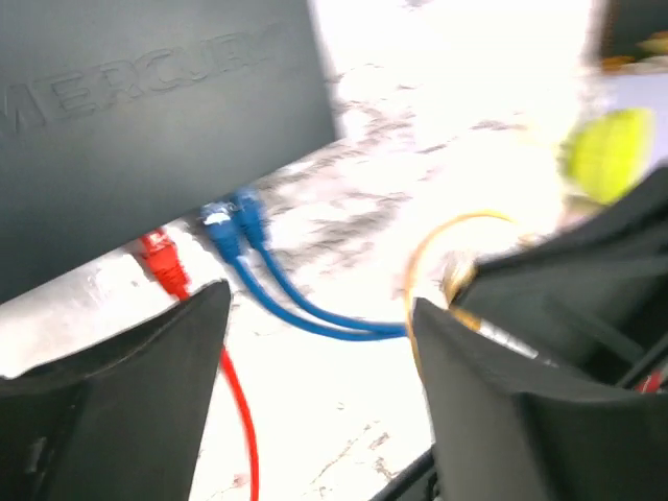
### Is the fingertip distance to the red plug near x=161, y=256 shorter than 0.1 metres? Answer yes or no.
Yes.

